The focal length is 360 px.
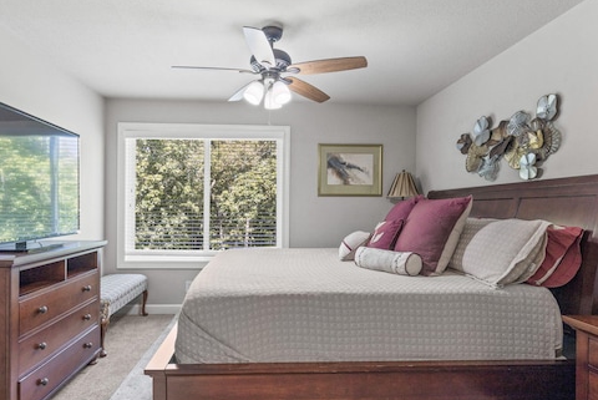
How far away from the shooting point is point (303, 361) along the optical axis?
1.77 meters

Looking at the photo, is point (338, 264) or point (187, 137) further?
point (187, 137)

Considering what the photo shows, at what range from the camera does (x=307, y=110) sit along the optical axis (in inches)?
165

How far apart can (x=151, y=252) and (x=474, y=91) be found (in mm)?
3649

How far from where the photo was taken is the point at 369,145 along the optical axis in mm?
4277

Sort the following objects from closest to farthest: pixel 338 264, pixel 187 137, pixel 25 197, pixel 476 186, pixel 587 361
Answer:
pixel 587 361, pixel 25 197, pixel 338 264, pixel 476 186, pixel 187 137

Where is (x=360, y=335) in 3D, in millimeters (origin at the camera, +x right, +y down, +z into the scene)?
(296, 668, 1817)

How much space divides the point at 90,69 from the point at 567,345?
396 centimetres

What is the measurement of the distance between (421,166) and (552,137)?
180cm

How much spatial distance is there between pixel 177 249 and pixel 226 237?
1.89 feet

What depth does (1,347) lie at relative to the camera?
1652 millimetres

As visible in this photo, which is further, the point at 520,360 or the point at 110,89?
the point at 110,89

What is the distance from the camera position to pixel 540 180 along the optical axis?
8.31 feet

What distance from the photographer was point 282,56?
7.95 feet

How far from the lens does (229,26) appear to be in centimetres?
235

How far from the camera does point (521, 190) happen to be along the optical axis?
262cm

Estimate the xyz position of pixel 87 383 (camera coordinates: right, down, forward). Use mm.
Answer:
(-1420, 1229, 2320)

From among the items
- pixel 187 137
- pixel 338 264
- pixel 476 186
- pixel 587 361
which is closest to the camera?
pixel 587 361

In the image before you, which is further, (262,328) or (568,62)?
(568,62)

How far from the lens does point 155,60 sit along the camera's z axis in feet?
9.36

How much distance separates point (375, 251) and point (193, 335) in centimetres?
133

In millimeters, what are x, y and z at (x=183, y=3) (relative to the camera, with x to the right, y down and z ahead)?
(-670, -1137, 2052)

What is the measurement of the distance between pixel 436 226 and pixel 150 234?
3.09m
